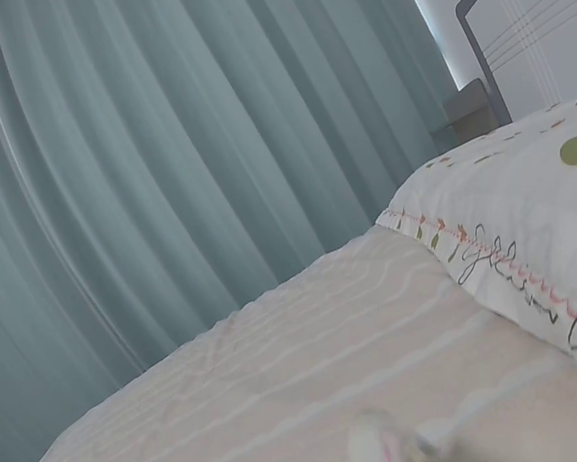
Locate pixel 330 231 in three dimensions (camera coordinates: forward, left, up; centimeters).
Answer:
(129.4, -15.0, 0.1)

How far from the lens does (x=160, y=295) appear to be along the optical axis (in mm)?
1409

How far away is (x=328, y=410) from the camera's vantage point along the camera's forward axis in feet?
0.752

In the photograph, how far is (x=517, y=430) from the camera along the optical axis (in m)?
0.109

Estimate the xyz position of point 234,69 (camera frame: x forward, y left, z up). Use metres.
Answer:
(1.277, 0.215, 0.573)

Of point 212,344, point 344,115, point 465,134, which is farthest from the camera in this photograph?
point 344,115

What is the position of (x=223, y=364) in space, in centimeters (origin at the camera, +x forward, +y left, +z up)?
(54.3, 11.2, -20.5)

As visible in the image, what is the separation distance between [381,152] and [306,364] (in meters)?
1.082

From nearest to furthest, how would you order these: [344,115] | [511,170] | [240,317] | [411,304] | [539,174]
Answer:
[539,174] < [511,170] < [411,304] < [240,317] < [344,115]

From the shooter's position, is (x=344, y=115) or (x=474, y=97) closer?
(x=474, y=97)

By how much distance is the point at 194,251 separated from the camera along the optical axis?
53.76 inches

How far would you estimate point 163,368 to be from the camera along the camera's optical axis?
0.932 meters

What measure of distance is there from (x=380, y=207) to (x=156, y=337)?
3.437ft

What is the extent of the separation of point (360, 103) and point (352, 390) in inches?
47.02

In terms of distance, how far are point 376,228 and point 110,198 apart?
3.542 ft

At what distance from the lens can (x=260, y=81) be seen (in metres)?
1.269

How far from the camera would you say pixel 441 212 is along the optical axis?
1.298 ft

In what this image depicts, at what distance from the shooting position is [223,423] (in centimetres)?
32.9

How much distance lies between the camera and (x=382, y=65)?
1226 millimetres

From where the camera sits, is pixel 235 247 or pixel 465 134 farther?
pixel 235 247

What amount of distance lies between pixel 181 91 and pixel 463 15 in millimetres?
959

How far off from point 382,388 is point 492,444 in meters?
0.103

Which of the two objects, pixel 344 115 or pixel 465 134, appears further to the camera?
pixel 344 115
